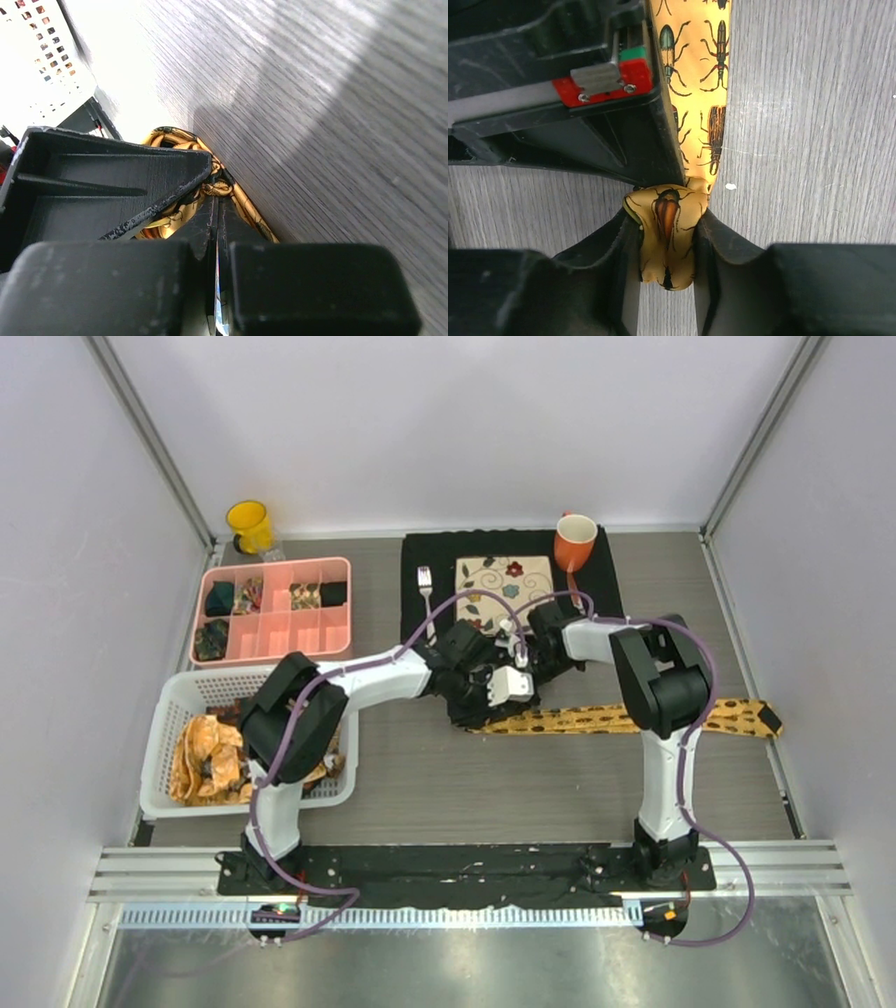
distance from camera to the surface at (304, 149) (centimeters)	8.1
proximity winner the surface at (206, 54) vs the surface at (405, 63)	surface at (405, 63)
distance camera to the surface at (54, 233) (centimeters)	11.0
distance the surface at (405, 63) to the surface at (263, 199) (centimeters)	8.2
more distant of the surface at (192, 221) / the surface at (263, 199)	surface at (263, 199)
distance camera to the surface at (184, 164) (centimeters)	13.5
